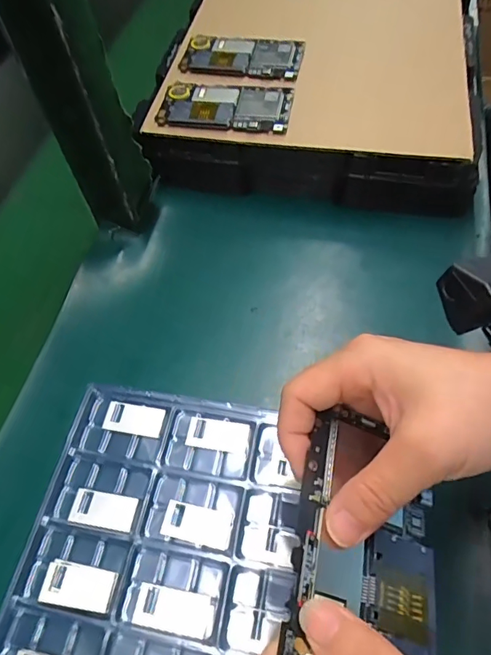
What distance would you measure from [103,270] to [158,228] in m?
0.069

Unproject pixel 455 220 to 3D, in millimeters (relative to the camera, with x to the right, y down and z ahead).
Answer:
(203, -103, 445)

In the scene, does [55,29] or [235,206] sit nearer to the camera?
[55,29]

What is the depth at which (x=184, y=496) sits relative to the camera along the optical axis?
314 mm

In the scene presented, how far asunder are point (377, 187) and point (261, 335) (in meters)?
0.181

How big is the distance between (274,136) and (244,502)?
310 mm

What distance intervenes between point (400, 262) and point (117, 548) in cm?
32.3

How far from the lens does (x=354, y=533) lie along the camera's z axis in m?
0.189

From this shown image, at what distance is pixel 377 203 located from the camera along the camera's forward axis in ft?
1.456

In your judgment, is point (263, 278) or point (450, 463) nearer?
point (450, 463)

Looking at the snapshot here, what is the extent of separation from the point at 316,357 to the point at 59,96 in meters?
0.266

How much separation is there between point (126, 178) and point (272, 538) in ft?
0.973

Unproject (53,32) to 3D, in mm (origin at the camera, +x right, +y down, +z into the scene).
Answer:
(-116, -179, 281)

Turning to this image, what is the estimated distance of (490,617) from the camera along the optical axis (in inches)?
11.40

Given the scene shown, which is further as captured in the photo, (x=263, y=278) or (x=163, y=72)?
(x=163, y=72)

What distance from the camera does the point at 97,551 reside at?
299mm

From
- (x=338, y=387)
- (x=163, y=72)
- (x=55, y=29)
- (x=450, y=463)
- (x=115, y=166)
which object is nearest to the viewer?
(x=450, y=463)

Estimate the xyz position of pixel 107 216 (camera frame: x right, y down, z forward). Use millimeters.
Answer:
(-123, -99, 412)

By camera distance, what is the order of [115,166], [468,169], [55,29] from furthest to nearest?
[468,169] > [115,166] > [55,29]

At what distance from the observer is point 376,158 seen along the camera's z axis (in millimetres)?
408

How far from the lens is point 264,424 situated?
1.099ft

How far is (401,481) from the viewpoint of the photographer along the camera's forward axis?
0.182 metres

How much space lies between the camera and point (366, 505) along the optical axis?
18.7 cm
